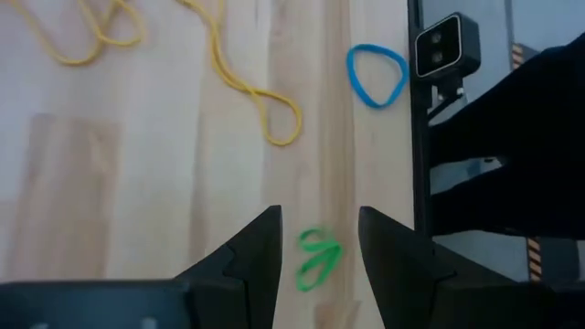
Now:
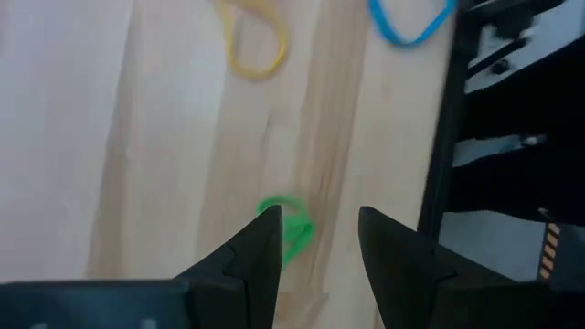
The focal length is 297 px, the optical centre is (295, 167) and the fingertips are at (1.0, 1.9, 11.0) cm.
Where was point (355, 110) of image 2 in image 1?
[354, 158]
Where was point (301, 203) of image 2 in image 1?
[327, 231]
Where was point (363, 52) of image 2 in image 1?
[352, 116]
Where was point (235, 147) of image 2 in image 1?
[276, 197]
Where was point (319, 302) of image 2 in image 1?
[353, 308]
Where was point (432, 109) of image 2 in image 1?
[408, 150]
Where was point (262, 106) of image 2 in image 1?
[291, 165]
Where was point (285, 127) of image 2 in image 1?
[309, 177]
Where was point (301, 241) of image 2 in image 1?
[333, 261]
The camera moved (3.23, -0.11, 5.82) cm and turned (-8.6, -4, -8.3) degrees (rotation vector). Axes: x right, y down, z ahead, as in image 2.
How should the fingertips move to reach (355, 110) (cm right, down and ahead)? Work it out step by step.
Same point in image 1: (354, 158)
Lens distortion: small
Corrected for the turn = (354, 158) rotated by (8.6, 4, 8.3) degrees = (381, 123)
Parallax in x = 381 - 355 = 26 px
Pixels from centre = 381 - 295 = 86 px
Depth = (focal length * move right - pixels from centre * move ahead) / parallax = (297 * 3.23 - 86 * 5.82) / 26 = (959.31 - 500.52) / 26 = 458.79 / 26 = 17.6 cm
Right of the camera = (x - centre x) * depth / focal length = (355 - 295) * 17.6 / 297 = 3.6 cm
Down from the camera = (y - centre y) * depth / focal length = (110 - 167) * 17.6 / 297 = -3.4 cm
Offset = (right, down, depth) - fingertips = (3.6, -3.4, 17.6) - (1.0, 1.9, 11.0) = (2.6, -5.3, 6.6) cm
Would the fingertips close on that exact spot? no
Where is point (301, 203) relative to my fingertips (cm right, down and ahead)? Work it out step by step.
Same point in image 1: (327, 231)
Lens distortion: small
Corrected for the turn = (327, 231) rotated by (8.6, 4, 8.3) degrees = (341, 191)
Parallax in x = 341 - 301 = 40 px
Pixels from centre = 341 - 295 = 46 px
Depth = (focal length * move right - pixels from centre * move ahead) / parallax = (297 * 3.23 - 46 * 5.82) / 40 = (959.31 - 267.72) / 40 = 691.59 / 40 = 17.3 cm
Right of the camera = (x - centre x) * depth / focal length = (301 - 295) * 17.3 / 297 = 0.3 cm
Down from the camera = (y - centre y) * depth / focal length = (203 - 167) * 17.3 / 297 = 2.1 cm
Offset = (right, down, depth) - fingertips = (0.3, 2.1, 17.3) - (1.0, 1.9, 11.0) = (-0.7, 0.2, 6.3) cm
Would the fingertips close on that exact spot? no
